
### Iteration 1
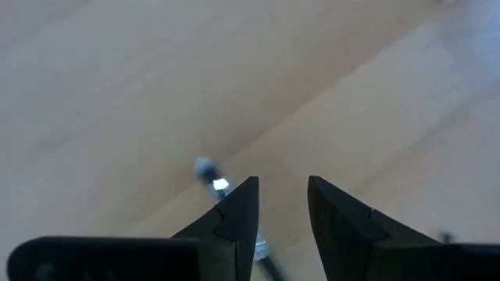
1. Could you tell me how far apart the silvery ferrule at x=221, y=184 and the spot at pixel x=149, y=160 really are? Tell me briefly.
roughly 34 millimetres

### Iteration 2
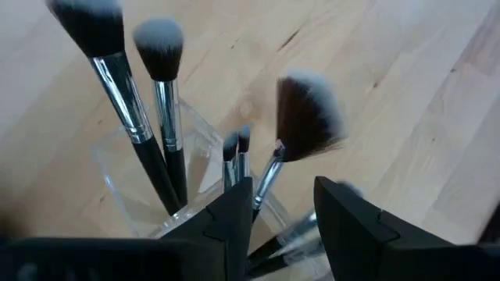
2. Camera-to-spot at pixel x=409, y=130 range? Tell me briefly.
About 227 millimetres from the camera.
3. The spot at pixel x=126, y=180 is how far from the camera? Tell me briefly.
The depth is 211 millimetres.

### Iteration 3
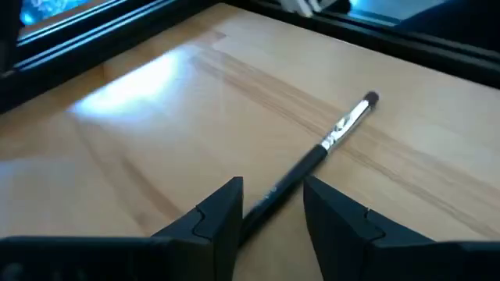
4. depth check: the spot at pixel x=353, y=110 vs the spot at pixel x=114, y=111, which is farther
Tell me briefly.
The spot at pixel x=114, y=111 sits farther back.
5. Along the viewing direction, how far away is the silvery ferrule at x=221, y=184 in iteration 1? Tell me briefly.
Approximately 116 millimetres.
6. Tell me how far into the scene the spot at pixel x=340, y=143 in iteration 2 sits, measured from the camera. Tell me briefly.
It's roughly 223 millimetres from the lens.
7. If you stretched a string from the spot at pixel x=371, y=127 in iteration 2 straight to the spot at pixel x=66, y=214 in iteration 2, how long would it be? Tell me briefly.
Somewhere around 270 millimetres.
